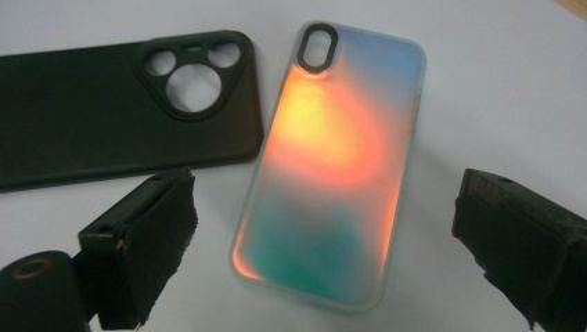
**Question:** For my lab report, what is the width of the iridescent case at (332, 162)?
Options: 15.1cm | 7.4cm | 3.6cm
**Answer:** 7.4cm

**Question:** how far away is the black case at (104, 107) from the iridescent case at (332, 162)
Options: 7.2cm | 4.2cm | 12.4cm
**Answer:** 12.4cm

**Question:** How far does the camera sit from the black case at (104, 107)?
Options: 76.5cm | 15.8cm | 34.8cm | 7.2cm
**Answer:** 15.8cm

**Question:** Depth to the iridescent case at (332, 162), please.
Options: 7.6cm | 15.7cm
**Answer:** 15.7cm

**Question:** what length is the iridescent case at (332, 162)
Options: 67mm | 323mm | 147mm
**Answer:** 147mm

